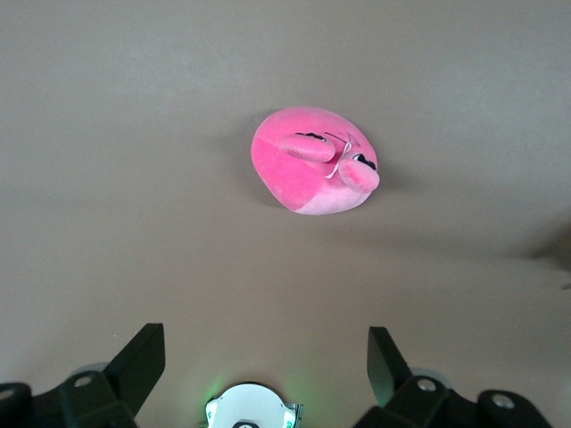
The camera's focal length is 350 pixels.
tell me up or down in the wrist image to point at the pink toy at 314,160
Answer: up
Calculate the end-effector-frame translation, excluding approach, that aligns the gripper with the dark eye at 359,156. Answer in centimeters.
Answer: right 9.5 centimetres, up 11.3 centimetres
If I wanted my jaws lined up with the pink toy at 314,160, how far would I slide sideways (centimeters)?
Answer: right 3.9 centimetres
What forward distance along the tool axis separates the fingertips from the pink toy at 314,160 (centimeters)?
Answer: approx. 23.0 centimetres
